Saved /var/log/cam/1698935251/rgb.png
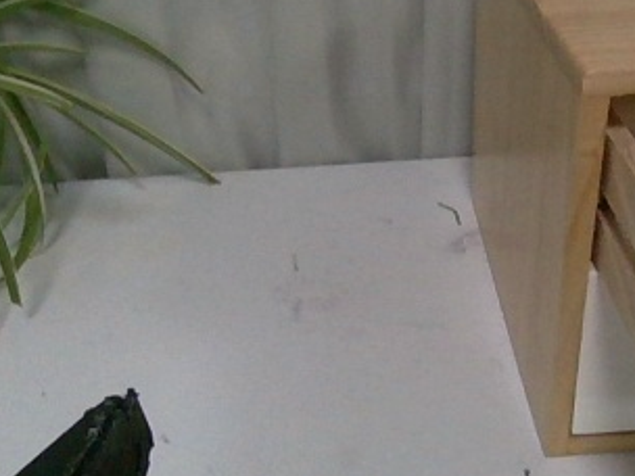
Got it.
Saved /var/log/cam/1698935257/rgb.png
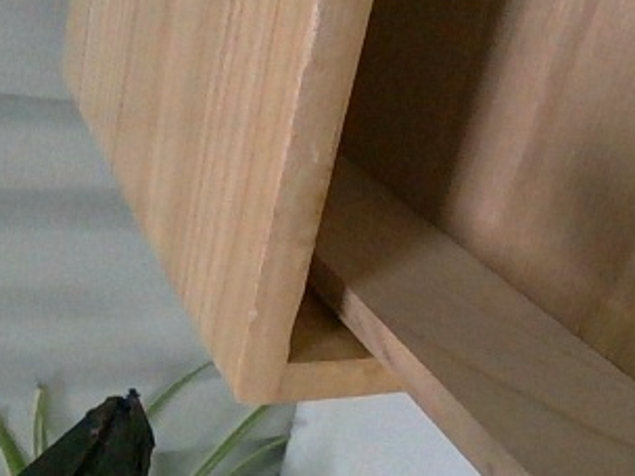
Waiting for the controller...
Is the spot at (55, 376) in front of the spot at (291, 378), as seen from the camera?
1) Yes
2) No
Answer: 2) No
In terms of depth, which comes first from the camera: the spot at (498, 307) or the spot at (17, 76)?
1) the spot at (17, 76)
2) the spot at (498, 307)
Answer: 2) the spot at (498, 307)
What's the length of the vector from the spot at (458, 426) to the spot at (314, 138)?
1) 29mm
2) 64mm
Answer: 2) 64mm
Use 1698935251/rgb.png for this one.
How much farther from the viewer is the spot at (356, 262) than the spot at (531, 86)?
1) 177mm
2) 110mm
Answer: 1) 177mm
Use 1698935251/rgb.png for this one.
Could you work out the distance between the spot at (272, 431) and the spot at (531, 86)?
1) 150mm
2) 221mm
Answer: 2) 221mm
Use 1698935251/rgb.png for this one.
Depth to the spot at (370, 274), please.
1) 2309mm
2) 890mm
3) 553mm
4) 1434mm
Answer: 3) 553mm
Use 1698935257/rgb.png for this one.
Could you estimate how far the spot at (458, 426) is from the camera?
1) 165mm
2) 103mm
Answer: 1) 165mm
